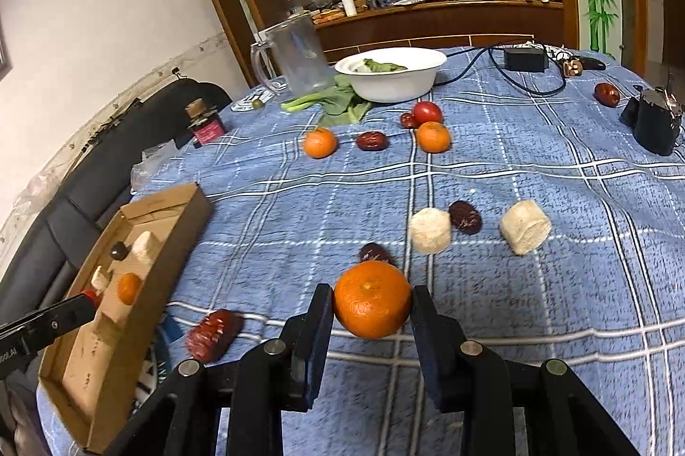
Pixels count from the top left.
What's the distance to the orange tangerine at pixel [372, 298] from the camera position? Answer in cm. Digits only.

10.6

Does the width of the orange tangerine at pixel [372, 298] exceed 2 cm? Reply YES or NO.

YES

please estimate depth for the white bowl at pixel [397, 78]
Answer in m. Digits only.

0.317

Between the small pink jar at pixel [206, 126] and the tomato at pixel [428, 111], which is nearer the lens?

tomato

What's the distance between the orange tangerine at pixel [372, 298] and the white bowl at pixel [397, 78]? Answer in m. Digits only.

0.291

